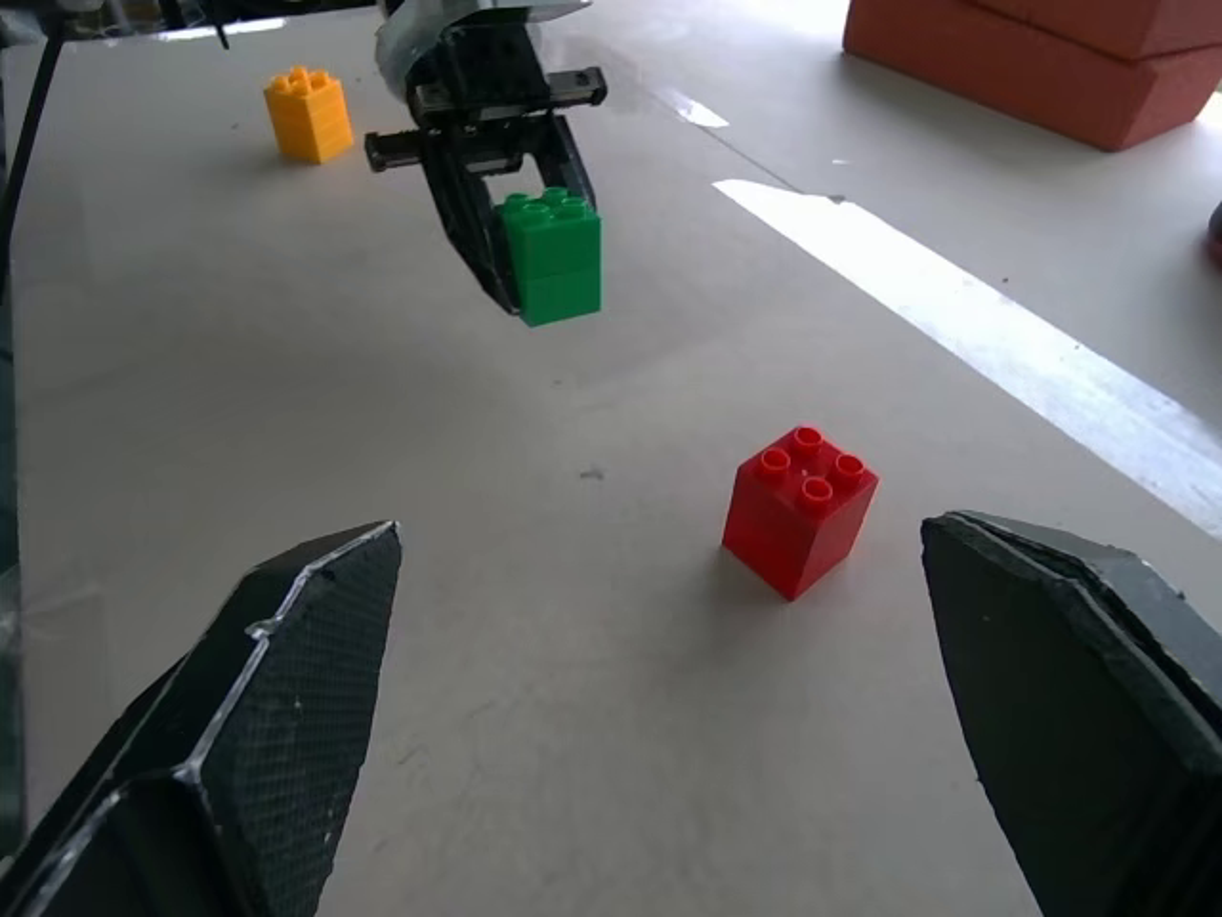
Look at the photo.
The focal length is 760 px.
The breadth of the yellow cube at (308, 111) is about 4.3 centimetres.
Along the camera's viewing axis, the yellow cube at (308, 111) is 40.8 centimetres out.
